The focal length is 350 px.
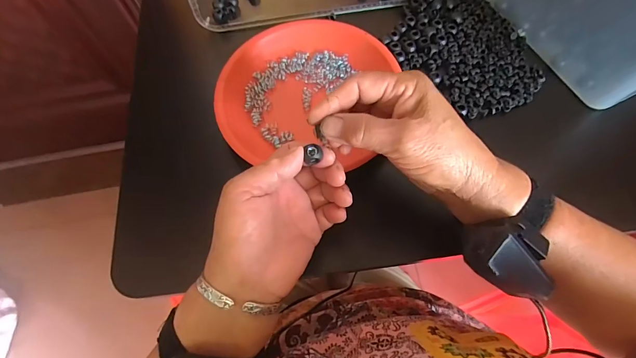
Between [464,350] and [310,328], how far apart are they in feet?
0.545

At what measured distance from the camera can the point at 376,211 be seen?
1.309 feet

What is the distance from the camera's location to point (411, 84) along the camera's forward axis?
9.29 inches

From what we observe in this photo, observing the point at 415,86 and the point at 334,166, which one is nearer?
the point at 415,86

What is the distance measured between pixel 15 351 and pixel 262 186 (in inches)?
50.55

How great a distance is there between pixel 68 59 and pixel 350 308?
991 mm

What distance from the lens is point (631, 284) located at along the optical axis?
23.5cm

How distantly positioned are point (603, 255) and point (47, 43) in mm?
1117

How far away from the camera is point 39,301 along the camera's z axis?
114.7 centimetres

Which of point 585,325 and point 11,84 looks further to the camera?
point 11,84

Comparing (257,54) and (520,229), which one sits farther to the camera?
(257,54)

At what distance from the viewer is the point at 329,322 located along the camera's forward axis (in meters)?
0.349

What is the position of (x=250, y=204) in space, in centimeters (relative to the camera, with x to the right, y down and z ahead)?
(-4.5, 1.7, 23.1)

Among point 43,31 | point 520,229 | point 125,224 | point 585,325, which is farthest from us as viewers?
point 43,31

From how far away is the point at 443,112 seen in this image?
0.230 m

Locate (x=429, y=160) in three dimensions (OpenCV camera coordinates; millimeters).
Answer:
(73, -12, 226)

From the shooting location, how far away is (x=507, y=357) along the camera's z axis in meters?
0.208

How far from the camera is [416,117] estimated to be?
22.7cm

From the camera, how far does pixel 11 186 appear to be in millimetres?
1198

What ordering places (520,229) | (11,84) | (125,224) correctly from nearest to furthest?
(520,229), (125,224), (11,84)

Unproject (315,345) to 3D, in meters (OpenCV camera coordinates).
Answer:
(-0.002, 0.135, 0.282)

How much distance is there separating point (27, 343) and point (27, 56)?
2.848 feet

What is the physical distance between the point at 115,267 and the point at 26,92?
102.1 centimetres
